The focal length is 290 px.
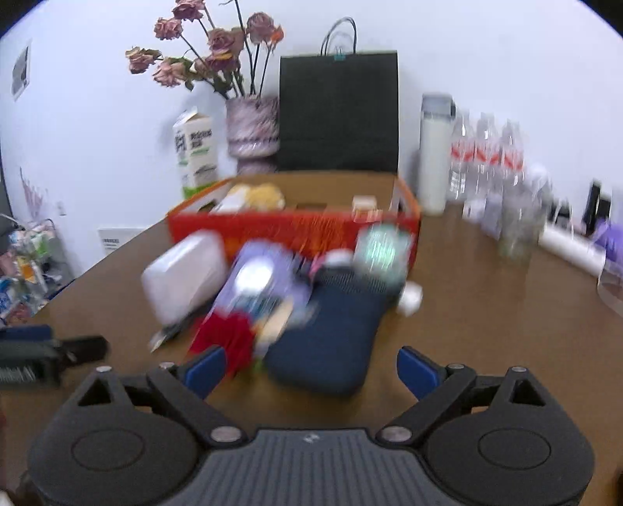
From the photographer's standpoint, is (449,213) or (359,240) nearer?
(359,240)

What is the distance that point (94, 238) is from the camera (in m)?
1.077

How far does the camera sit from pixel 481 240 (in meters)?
0.414

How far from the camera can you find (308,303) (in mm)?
248

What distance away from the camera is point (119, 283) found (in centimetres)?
33.9

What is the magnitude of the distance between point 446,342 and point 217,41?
59.7 centimetres

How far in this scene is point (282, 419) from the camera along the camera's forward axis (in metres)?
0.180

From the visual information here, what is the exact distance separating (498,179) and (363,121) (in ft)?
1.060

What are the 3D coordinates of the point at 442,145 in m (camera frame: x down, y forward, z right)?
(-0.242, 0.447, 0.231)

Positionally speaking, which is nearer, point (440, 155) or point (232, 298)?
point (232, 298)

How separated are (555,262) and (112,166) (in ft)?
4.321

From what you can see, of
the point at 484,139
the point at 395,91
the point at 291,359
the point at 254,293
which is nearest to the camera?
the point at 291,359

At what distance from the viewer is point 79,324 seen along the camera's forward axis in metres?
0.264

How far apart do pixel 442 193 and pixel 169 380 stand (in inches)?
21.57

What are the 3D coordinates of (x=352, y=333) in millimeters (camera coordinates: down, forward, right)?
(39, 206, 28)

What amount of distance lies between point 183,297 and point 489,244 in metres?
0.437

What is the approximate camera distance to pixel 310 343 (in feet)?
0.653

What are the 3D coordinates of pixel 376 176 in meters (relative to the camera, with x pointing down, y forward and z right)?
(-0.185, 0.489, 0.112)

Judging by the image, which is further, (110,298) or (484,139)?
(484,139)

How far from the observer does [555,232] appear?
38.4 cm

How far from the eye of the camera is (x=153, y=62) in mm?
451

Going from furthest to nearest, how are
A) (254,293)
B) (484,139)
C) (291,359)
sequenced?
(484,139) > (254,293) > (291,359)

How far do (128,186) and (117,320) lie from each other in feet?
2.796
